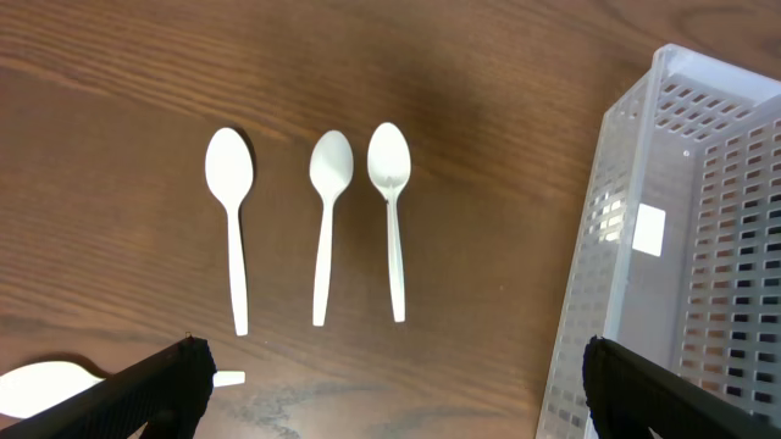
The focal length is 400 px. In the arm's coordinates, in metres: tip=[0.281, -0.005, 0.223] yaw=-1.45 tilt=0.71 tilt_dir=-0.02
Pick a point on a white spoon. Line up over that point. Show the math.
White spoon: at (330, 165)
Where the gripper would land: (356, 330)
Offset right in the image: about -0.028 m
Offset up in the image: about 0.138 m
Image right, in the arm's axes = (cos(yaw), sin(yaw)) = (cos(-1.45), sin(-1.45)) = (0.121, -0.993)
Image up, in the arm's axes = (-sin(yaw), cos(yaw)) = (0.993, 0.121)
Move = offset right * image right + offset up * image up = -0.028 * (0.121, -0.993) + 0.138 * (0.993, 0.121) = (0.134, 0.045) m
Goal = tip + move = (0.281, -0.005) + (0.134, 0.045) = (0.415, 0.040) m
Length of the move = sqrt(0.134^2 + 0.045^2) = 0.141 m
Lined up to begin with (within 0.02 m)? 0.141 >= 0.02, so no
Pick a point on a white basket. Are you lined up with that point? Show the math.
White basket: at (674, 287)
Where the gripper would land: (356, 330)
Offset right in the image: about 0.285 m
Offset up in the image: about 0.040 m
Image right, in the arm's axes = (cos(yaw), sin(yaw)) = (cos(-1.45), sin(-1.45)) = (0.121, -0.993)
Image up, in the arm's axes = (-sin(yaw), cos(yaw)) = (0.993, 0.121)
Move = offset right * image right + offset up * image up = 0.285 * (0.121, -0.993) + 0.040 * (0.993, 0.121) = (0.074, -0.278) m
Goal = tip + move = (0.281, -0.005) + (0.074, -0.278) = (0.355, -0.283) m
Length of the move = sqrt(0.074^2 + (-0.278)^2) = 0.288 m
Lined up (within 0.02 m)? 0.288 >= 0.02, so no
